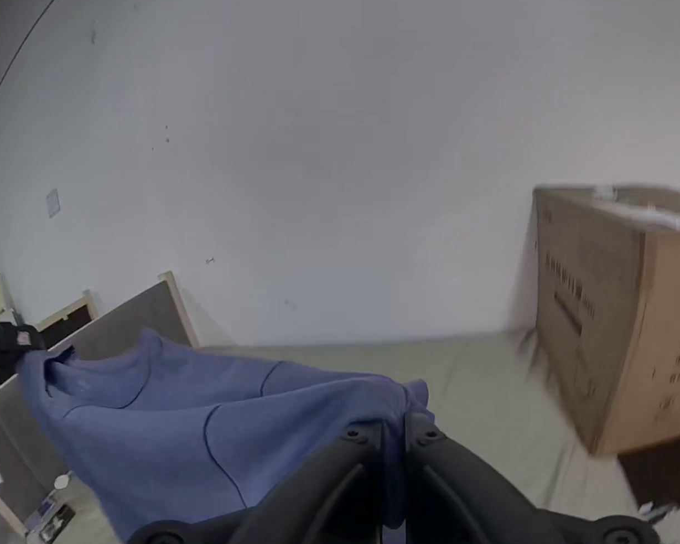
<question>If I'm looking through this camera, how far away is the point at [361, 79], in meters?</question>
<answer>Around 0.873 meters.</answer>
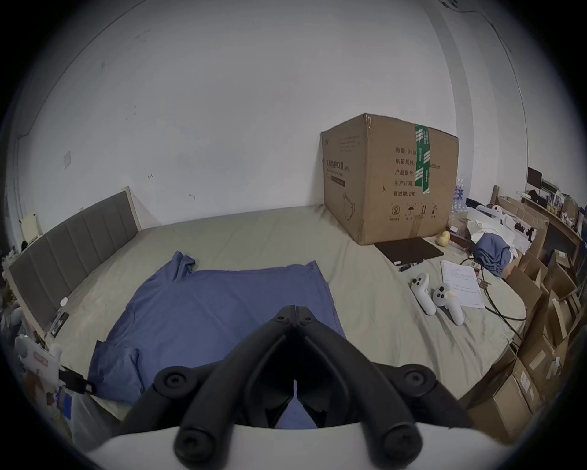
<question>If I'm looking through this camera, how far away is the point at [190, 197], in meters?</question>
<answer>Around 1.066 meters.</answer>
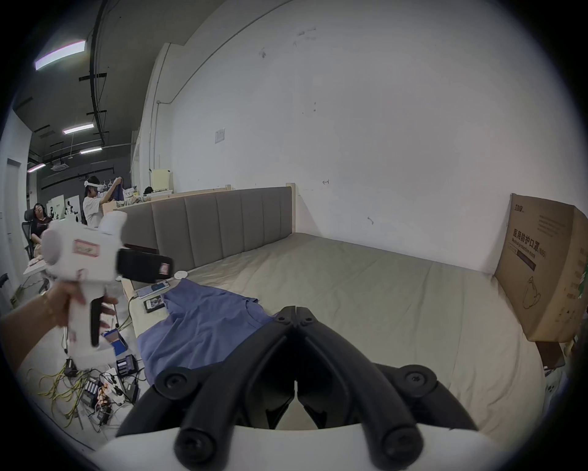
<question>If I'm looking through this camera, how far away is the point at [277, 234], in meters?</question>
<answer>Around 1.203 meters.</answer>
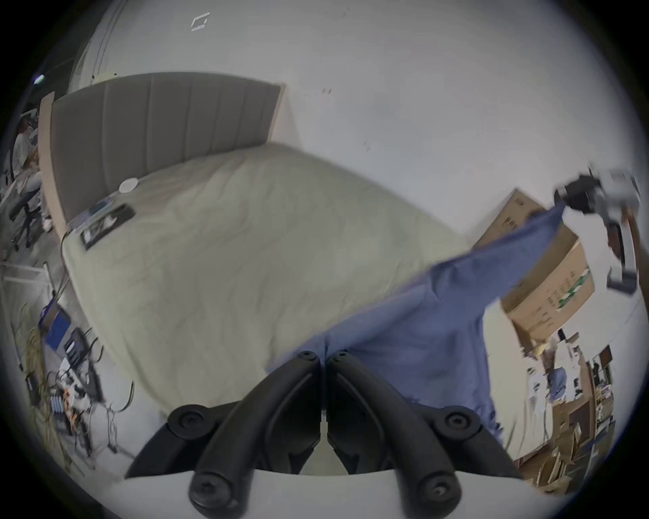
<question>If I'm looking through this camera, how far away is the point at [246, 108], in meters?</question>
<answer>Around 0.669 meters.</answer>
